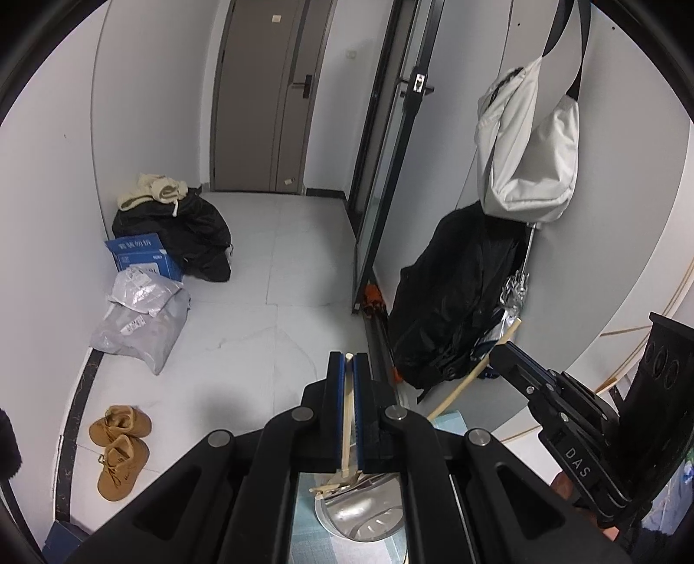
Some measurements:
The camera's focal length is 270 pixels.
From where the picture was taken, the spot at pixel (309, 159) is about 6.7ft away.
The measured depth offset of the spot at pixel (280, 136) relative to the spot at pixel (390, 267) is 2.3ft.
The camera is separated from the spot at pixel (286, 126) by 5.9ft.
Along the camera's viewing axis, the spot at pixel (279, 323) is 3.6ft out.
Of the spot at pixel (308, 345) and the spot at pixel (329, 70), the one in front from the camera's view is the spot at pixel (308, 345).
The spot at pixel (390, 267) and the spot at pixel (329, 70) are 5.5ft apart.
